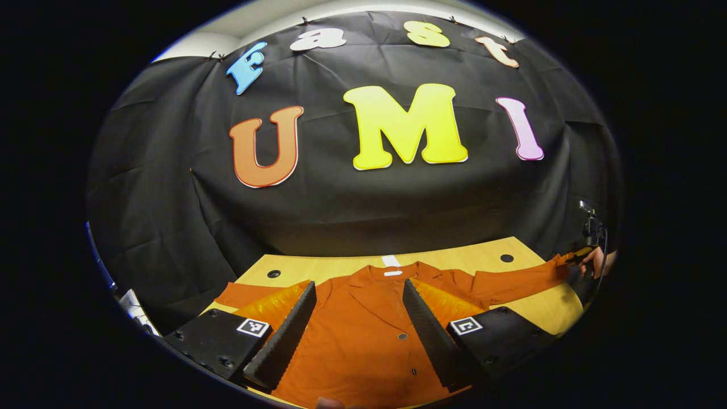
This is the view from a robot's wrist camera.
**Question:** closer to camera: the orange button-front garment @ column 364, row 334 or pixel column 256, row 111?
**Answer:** The nearer to the camera, of the orange button-front garment @ column 364, row 334 and pixel column 256, row 111, is the orange button-front garment @ column 364, row 334.

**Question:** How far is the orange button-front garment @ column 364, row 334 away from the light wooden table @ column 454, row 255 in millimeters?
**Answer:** The estimated distance from the light wooden table @ column 454, row 255 to the orange button-front garment @ column 364, row 334 is 400 mm.

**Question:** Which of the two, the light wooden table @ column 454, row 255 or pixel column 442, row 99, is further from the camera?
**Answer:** From the camera's viewpoint, the farther of the light wooden table @ column 454, row 255 and pixel column 442, row 99 is the light wooden table @ column 454, row 255.

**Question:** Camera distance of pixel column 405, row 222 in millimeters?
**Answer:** Pixel column 405, row 222 is at a depth of 536 mm.

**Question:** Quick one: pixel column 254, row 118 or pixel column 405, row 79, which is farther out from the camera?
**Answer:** For pixel column 405, row 79 versus pixel column 254, row 118, the deeper object is pixel column 254, row 118.

